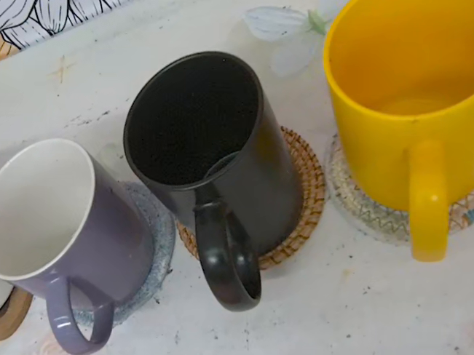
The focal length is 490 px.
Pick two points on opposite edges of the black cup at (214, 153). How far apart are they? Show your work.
Physical size ≈ 12.1 cm
Opposite edges: (160, 71), (275, 247)
Size in pixels = √((275 − 160)² + (247 − 71)²) = 210 px
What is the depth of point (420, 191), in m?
0.205
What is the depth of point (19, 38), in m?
0.559
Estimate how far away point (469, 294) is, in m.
0.264
